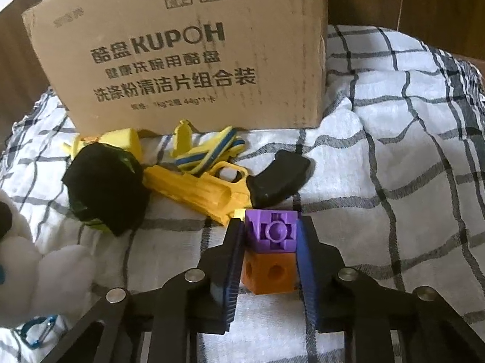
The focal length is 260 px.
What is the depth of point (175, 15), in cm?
13.6
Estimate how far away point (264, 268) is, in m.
0.106
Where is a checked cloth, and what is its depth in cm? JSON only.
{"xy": [415, 164], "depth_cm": 16.8}
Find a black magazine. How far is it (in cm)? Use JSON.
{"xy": [281, 181], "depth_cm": 16.9}
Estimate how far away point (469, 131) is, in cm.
19.0
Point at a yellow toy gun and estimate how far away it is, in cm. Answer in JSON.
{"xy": [202, 189], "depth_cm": 16.8}
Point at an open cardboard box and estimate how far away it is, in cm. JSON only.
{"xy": [198, 44], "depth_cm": 15.3}
